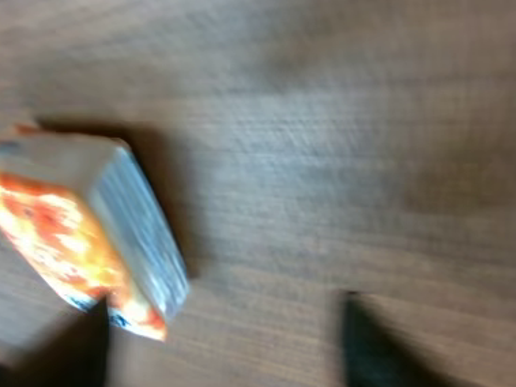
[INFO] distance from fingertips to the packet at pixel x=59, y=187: 5 cm
